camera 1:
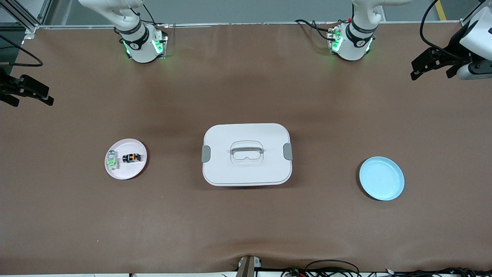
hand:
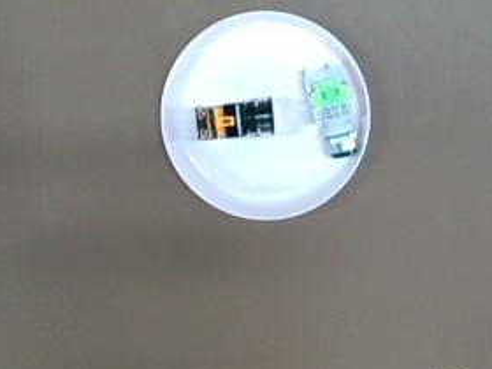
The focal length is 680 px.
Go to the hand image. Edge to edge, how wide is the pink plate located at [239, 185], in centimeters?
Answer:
18.5
